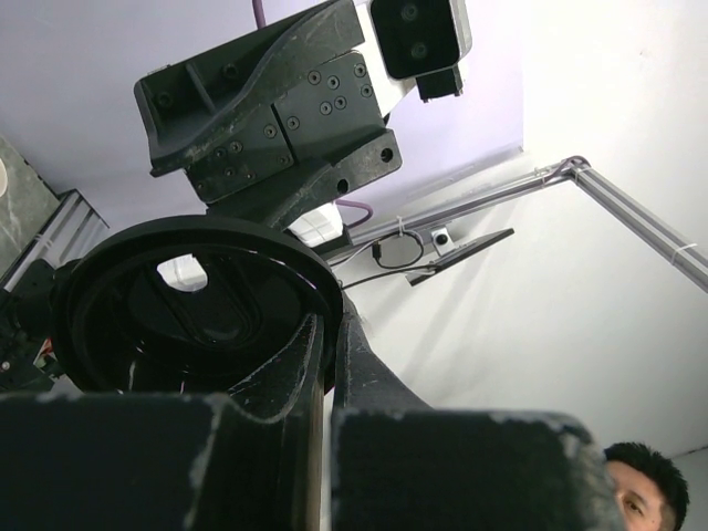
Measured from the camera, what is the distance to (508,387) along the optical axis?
5.562 ft

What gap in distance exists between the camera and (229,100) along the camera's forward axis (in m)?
0.175

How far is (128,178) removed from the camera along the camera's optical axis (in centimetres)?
78.6

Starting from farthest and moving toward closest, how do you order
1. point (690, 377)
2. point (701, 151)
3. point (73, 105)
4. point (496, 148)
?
1. point (690, 377)
2. point (701, 151)
3. point (496, 148)
4. point (73, 105)

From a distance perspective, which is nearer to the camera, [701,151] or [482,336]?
[701,151]

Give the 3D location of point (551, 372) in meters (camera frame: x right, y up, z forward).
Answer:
(0.778, -0.406, 1.684)

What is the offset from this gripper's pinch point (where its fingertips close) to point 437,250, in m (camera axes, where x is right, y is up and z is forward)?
(0.205, 0.059, 0.866)

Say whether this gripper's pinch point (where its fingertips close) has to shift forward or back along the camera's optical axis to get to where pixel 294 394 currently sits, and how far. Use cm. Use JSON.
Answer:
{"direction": "back", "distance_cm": 7.2}

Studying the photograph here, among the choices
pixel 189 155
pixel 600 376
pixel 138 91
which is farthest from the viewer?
pixel 600 376

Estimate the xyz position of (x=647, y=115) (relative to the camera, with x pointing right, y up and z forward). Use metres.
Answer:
(0.732, 0.379, 1.062)

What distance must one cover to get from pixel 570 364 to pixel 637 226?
1.032 metres

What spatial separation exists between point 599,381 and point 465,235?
1.132 meters

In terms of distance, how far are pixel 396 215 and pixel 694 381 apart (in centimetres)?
187.4

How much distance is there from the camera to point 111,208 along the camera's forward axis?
2.698ft

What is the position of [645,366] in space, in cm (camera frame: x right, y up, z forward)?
(123.5, -41.5, 180.5)

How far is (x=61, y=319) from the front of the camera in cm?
12.5

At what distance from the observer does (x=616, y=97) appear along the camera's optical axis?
3.318 feet

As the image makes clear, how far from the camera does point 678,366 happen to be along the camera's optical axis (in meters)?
1.863

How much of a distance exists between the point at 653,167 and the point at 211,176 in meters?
1.320

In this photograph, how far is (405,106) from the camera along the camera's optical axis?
874mm

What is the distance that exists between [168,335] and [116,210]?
78.9cm

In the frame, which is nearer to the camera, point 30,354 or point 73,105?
point 30,354

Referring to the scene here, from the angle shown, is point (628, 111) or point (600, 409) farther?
point (600, 409)

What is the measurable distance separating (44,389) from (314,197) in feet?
1.924

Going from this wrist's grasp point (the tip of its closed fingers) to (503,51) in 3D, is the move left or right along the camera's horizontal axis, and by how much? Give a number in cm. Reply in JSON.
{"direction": "right", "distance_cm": 30.5}

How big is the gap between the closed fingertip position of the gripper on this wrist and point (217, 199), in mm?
98

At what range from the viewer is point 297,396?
0.249 feet
